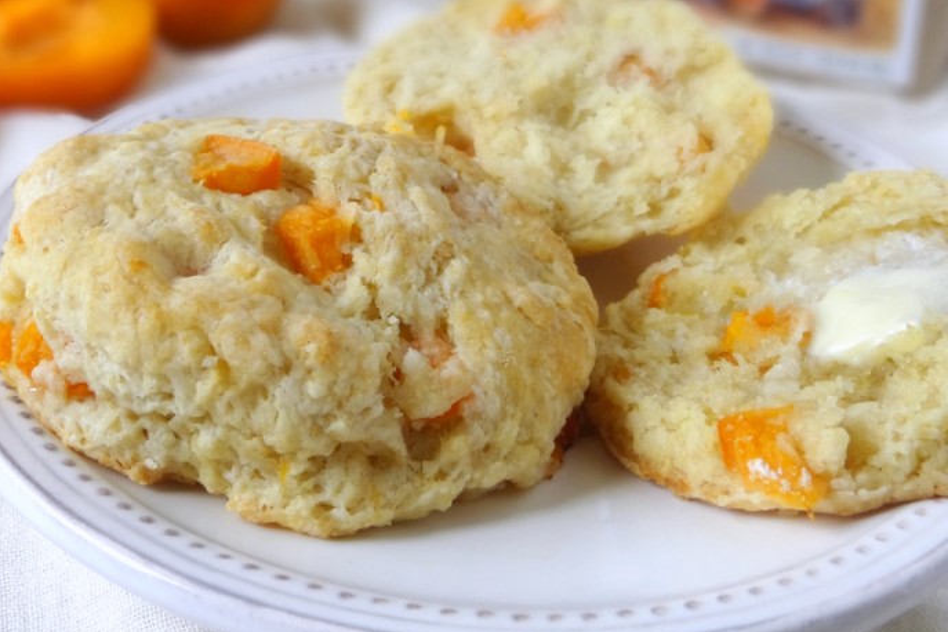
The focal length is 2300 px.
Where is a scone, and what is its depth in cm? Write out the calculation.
Pixel: (290, 319)
Endpoints: (2, 268), (587, 370)
Span in pixels = sqrt((587 - 2)^2 + (370 - 268)^2) = 594 px
Actual span ≈ 8.2 cm
Distance = focal length * actual span / span in pixels = 2300 * 8.2 / 594 = 31.8 cm
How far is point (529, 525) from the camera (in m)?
0.31
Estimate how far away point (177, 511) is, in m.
0.31
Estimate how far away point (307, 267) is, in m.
0.32
